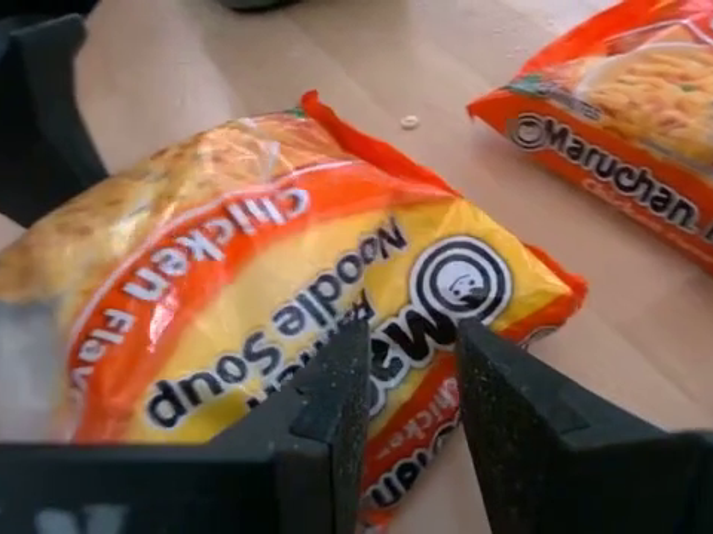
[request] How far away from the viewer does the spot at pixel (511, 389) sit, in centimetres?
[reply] 7.2
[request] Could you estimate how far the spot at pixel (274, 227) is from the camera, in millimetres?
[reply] 101
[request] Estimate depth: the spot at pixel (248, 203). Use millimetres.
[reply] 104
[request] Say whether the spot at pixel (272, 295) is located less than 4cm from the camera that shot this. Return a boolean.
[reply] False
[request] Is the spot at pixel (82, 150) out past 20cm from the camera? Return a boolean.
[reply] False
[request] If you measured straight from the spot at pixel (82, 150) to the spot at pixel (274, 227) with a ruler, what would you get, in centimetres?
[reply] 6.6
